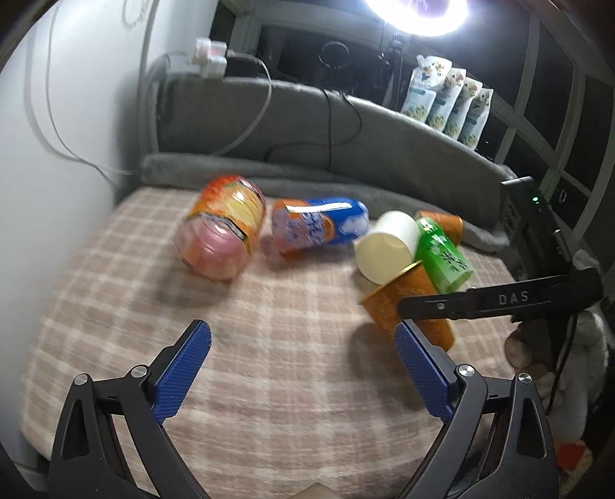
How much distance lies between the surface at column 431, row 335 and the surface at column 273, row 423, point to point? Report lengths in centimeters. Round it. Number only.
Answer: 15
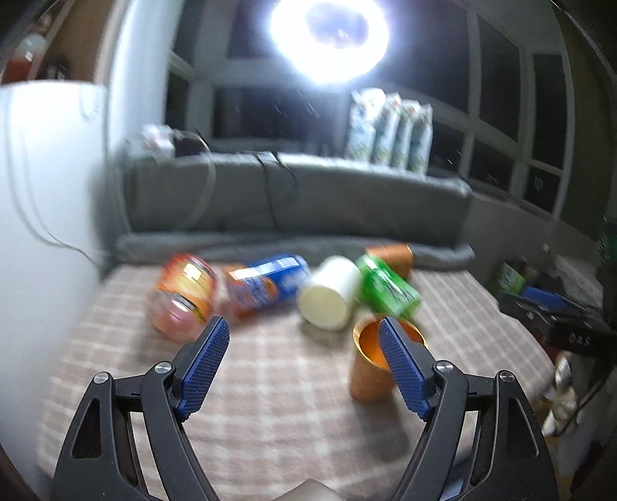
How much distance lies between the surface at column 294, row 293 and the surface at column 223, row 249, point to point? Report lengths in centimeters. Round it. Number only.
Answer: 18
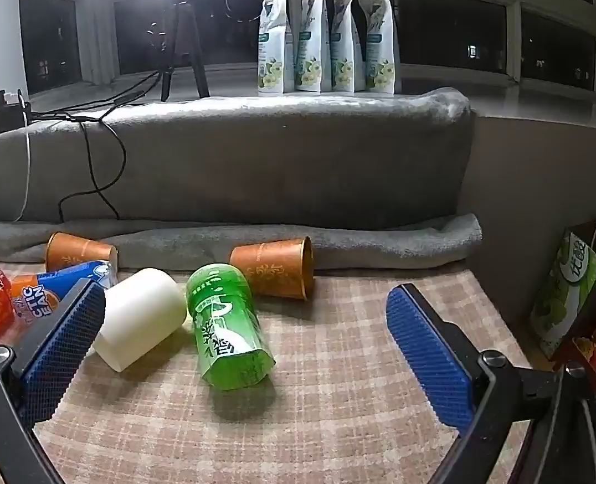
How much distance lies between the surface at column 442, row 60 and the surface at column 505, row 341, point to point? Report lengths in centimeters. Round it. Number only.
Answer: 111
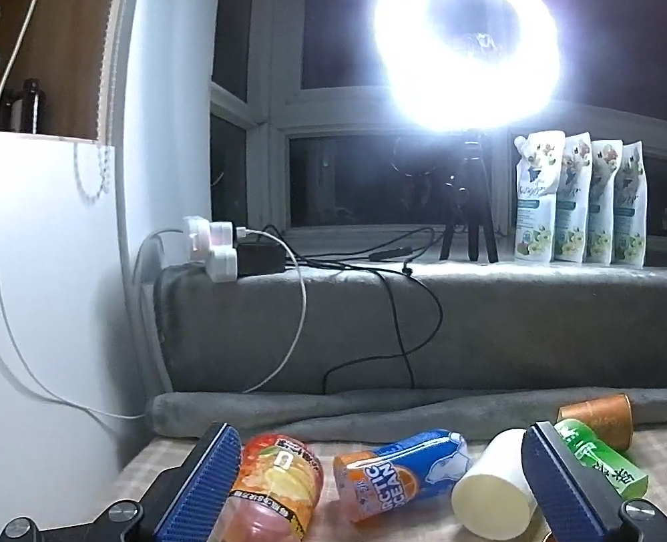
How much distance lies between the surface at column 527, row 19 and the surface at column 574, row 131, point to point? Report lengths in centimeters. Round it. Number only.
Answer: 77
